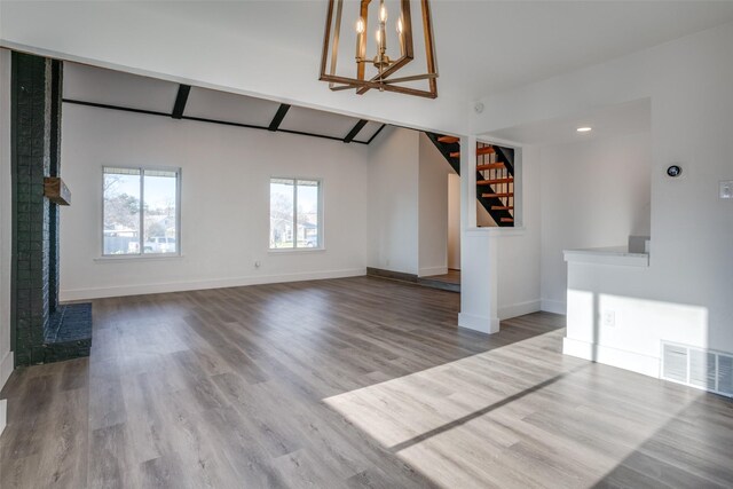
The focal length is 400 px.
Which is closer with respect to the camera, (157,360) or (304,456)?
(304,456)

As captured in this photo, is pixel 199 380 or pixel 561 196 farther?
pixel 561 196

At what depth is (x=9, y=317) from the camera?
10.3 ft

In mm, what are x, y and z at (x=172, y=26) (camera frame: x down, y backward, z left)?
(-1517, -2756, 1353)

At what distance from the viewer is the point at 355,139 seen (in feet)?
29.3

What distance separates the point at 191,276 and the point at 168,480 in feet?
19.0

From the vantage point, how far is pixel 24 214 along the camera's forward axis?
10.7ft

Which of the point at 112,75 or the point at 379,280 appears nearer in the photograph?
the point at 112,75

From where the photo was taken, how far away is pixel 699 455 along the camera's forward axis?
2.01 meters

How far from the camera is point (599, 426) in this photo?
2295mm

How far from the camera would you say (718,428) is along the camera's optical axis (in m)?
2.28

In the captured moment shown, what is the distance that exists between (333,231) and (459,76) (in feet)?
17.7

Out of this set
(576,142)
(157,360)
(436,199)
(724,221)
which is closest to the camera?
(724,221)

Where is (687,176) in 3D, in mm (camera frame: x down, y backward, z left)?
(-504, -2951, -2398)

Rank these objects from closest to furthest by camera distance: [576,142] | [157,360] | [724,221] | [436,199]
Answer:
[724,221] < [157,360] < [576,142] < [436,199]

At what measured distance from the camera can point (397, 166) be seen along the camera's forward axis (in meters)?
8.38

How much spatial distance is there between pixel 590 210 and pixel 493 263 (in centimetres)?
160

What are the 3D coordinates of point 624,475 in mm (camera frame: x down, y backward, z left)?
(1077, -1840, -1202)

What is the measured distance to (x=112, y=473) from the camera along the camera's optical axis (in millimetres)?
1857

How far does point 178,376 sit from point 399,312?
300 cm

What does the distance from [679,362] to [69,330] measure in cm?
523

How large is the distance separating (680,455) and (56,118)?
20.9 ft

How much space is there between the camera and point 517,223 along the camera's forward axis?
5.00 metres
